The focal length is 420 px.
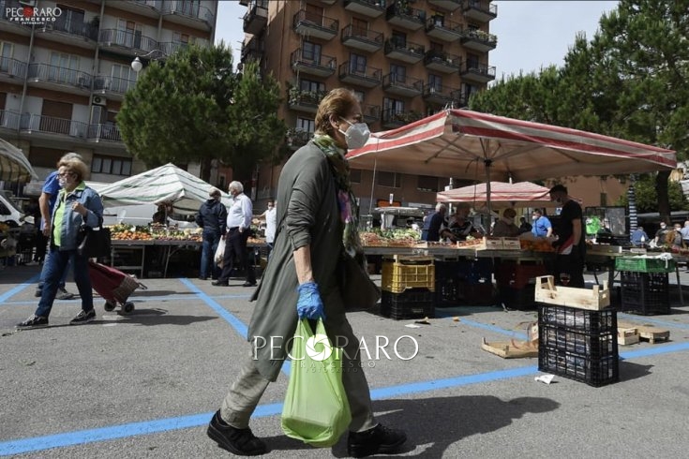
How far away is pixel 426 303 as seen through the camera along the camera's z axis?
5.96 metres

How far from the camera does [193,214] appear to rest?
55.8 ft

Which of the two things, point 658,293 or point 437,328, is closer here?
point 437,328

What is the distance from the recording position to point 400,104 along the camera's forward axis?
3594 cm

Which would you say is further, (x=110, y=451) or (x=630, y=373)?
(x=630, y=373)

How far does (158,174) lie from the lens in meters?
11.1

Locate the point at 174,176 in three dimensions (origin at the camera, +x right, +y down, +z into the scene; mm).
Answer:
(-4366, -1363, 10914)

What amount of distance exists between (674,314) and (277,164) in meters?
23.2

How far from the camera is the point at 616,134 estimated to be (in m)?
21.0

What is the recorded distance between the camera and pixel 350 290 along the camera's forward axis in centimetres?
229

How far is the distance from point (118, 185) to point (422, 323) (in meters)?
8.31

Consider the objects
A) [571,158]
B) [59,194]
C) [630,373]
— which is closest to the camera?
[630,373]

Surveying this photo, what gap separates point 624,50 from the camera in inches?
875

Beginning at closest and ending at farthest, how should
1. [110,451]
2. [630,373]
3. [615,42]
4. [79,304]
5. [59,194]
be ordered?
1. [110,451]
2. [630,373]
3. [59,194]
4. [79,304]
5. [615,42]

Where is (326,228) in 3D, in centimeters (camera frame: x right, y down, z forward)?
(-9, -1, 219)

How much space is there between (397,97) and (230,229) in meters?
30.2

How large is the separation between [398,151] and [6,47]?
31606mm

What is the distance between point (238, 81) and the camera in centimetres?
2441

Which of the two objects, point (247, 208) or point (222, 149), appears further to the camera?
point (222, 149)

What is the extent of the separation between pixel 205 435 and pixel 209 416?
0.84 ft

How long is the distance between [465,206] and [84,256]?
751 cm

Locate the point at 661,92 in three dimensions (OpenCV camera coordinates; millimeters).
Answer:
(15279, -6622, 20453)

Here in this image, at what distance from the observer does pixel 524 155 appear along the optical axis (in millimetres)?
8656
